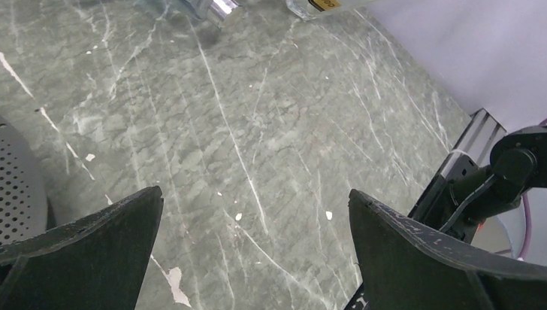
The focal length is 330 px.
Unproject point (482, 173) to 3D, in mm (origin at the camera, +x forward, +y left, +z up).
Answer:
(420, -270, -24)

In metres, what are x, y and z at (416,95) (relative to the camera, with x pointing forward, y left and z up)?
(0.571, -0.250, 0.103)

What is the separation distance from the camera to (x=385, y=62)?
581 millimetres

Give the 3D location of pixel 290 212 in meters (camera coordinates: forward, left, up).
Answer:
(0.340, -0.018, -0.060)

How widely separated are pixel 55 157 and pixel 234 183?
0.517 ft

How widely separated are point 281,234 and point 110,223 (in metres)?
0.238

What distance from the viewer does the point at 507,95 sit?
62.4 centimetres

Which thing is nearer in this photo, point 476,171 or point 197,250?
point 197,250

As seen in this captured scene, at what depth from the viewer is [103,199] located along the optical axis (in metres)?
0.267

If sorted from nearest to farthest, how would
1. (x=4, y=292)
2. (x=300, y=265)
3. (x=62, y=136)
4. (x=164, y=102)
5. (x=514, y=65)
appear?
(x=4, y=292) < (x=62, y=136) < (x=300, y=265) < (x=164, y=102) < (x=514, y=65)

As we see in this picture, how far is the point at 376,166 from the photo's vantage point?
0.434 metres

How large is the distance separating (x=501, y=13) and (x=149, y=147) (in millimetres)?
626

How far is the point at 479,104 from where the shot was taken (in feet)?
2.163

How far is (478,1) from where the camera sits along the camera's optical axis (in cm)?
57.9

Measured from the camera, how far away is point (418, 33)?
0.658 metres

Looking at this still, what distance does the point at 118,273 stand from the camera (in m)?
0.105

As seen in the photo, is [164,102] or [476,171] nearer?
[164,102]

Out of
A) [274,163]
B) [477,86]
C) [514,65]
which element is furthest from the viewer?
[477,86]

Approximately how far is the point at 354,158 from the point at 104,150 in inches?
11.44

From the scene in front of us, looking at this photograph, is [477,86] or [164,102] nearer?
[164,102]

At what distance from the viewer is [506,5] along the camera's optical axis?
22.04 inches

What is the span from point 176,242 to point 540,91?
26.53 inches
